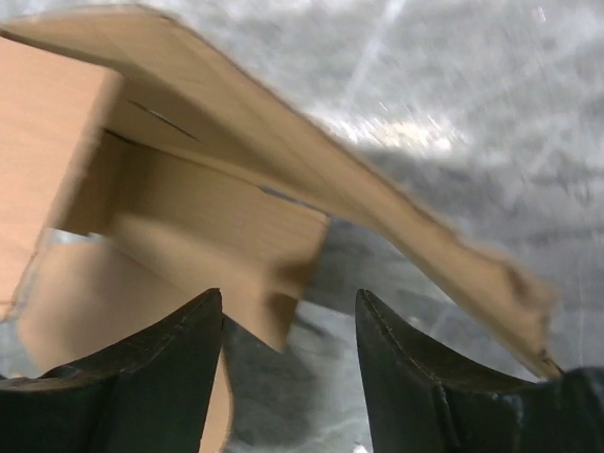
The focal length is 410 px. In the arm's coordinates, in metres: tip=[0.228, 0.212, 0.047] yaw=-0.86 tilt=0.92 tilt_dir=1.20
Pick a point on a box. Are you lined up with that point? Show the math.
Box: pixel (183, 146)
Going straight down, the gripper lands at: (334, 284)
Offset right in the picture ≈ -0.065 m
Offset up in the picture ≈ 0.061 m
Picture right, in the arm's axes = (cos(yaw), sin(yaw)) = (cos(-0.86), sin(-0.86)) = (0.652, -0.758)
Picture up, in the arm's axes = (-sin(yaw), cos(yaw)) = (0.758, 0.652)
Move = offset right × picture right + offset up × picture up = -0.065 × (0.652, -0.758) + 0.061 × (0.758, 0.652) = (0.004, 0.089) m
New position = tip + move = (0.228, 0.212) + (0.004, 0.089) = (0.232, 0.301) m
Distance to move = √(0.004² + 0.089²) = 0.089 m
Lined up (within 0.02 m)? 0.089 ≥ 0.02, so no
